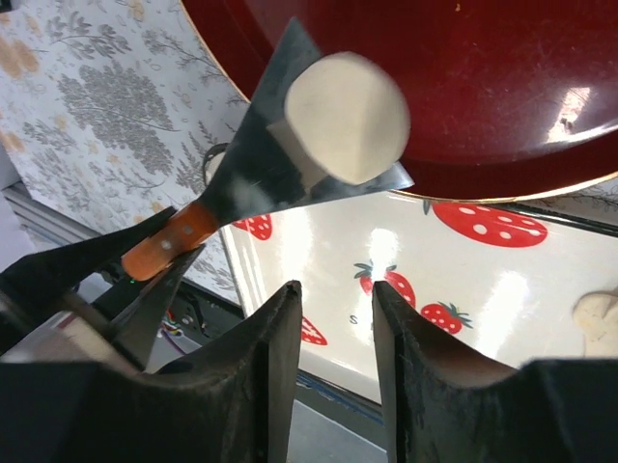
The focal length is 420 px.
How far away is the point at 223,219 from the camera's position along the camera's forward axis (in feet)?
0.847

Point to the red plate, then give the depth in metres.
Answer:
(524, 87), 0.190 metres

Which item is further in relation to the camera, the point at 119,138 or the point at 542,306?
the point at 119,138

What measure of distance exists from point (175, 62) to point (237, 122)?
0.063 meters

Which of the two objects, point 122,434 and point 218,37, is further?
point 218,37

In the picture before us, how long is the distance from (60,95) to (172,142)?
15.0 cm

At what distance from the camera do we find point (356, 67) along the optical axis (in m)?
0.159

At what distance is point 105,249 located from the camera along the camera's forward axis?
23.3 cm

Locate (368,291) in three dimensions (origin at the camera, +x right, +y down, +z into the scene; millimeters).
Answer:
(49, 50, 340)

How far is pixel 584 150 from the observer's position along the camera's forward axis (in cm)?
18.5

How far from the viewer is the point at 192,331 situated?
58.9cm

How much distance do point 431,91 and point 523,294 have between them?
0.142 meters

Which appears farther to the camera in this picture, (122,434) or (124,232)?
(124,232)

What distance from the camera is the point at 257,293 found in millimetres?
436

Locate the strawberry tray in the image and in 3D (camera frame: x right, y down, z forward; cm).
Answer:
[505, 300], at (13.1, 4.6, 26.8)

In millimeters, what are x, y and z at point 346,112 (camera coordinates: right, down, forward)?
(15, -47, 166)

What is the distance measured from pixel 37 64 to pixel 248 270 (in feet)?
0.923

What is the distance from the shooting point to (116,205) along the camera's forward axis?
0.504 meters

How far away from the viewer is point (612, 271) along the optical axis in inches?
8.45

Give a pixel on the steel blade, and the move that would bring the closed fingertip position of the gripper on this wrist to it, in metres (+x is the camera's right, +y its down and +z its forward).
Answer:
(255, 164), offset (-0.038, -0.055, 0.071)
